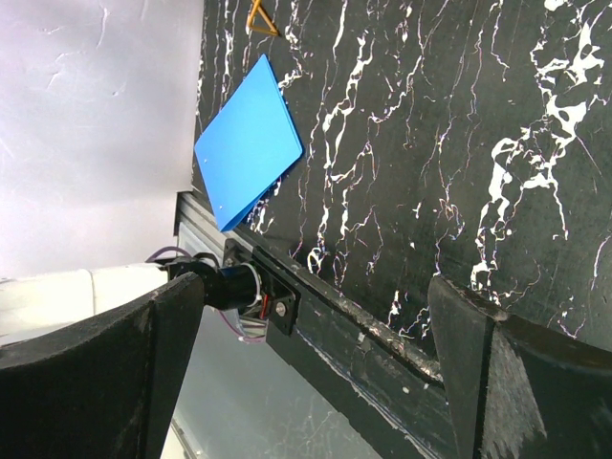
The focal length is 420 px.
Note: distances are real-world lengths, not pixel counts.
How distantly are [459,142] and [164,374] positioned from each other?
31.2cm

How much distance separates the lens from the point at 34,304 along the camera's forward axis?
0.437m

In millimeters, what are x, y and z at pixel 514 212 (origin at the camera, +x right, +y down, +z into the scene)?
(166, -13, 316)

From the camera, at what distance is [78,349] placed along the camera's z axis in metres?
0.083

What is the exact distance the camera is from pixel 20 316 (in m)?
0.430

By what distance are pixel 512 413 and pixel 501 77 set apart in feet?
1.004

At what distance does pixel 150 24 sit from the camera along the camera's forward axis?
2.233ft

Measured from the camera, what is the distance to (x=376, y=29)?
41.1 cm

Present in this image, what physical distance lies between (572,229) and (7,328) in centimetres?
51.4

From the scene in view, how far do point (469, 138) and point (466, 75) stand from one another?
0.053 m

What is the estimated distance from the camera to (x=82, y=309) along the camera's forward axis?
0.465m

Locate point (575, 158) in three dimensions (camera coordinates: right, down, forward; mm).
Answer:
(191, -51, 279)

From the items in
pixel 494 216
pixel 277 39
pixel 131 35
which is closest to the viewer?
pixel 494 216

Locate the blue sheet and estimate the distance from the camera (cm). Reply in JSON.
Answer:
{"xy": [250, 143], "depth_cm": 60.0}

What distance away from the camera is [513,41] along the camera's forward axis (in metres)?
0.307

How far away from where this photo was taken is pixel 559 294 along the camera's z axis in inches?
11.60

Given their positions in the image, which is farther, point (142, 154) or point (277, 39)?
point (142, 154)

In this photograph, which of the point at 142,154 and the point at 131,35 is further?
the point at 142,154
